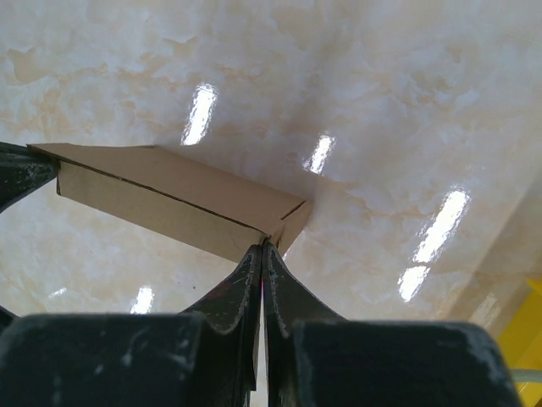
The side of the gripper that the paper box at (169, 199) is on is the left.
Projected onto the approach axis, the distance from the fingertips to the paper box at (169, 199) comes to 2.6 centimetres.
